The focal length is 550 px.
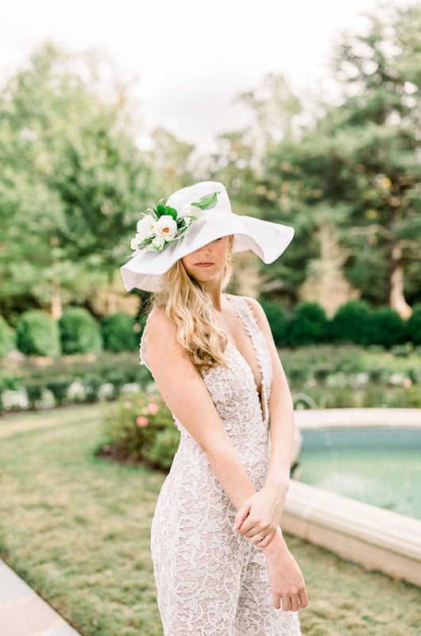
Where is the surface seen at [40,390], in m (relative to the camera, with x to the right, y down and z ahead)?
(-2.70, 1.15, 8.67)

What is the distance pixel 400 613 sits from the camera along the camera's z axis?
2850 mm

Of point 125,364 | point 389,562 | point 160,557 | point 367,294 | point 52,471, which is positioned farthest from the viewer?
point 367,294

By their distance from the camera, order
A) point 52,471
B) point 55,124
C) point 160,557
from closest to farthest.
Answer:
point 160,557, point 52,471, point 55,124

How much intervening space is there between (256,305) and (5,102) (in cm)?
2001

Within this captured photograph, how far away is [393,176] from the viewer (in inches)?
795

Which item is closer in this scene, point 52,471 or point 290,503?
point 290,503

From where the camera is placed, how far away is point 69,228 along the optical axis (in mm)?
16656

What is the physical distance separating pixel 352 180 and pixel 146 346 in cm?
2115

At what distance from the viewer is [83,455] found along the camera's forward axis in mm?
5961

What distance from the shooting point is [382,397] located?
7.52m

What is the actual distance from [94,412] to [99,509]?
12.8 ft

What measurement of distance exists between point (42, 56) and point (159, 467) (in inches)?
751

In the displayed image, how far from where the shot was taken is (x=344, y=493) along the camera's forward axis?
518cm

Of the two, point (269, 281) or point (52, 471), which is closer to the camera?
point (52, 471)

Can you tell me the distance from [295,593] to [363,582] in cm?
205

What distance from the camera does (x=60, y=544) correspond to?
3807 millimetres

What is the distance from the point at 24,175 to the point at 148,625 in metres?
16.0

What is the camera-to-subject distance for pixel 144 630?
2766 mm

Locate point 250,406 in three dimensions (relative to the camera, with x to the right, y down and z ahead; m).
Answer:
(0.12, 0.26, 1.60)

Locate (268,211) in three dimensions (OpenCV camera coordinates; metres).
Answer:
(2.34, -4.25, 21.94)

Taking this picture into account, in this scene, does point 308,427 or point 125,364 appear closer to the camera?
point 308,427

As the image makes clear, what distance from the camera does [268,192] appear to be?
75.7 feet
